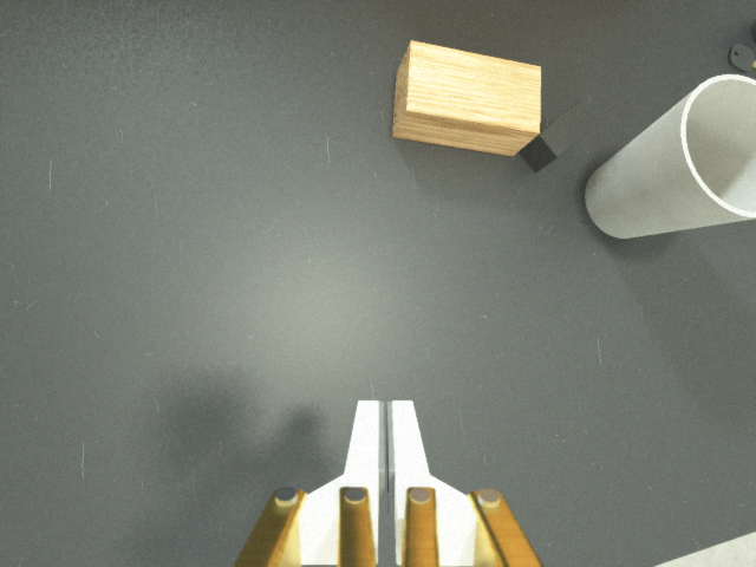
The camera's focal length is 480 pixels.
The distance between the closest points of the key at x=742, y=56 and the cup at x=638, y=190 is 149 millimeters.
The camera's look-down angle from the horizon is 76 deg.
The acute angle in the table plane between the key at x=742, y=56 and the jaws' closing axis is 21 deg.
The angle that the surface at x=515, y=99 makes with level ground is 0 deg.
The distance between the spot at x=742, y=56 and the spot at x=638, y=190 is 237 millimeters.
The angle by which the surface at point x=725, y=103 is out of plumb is 7 deg.
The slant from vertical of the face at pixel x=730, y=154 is 7 deg.
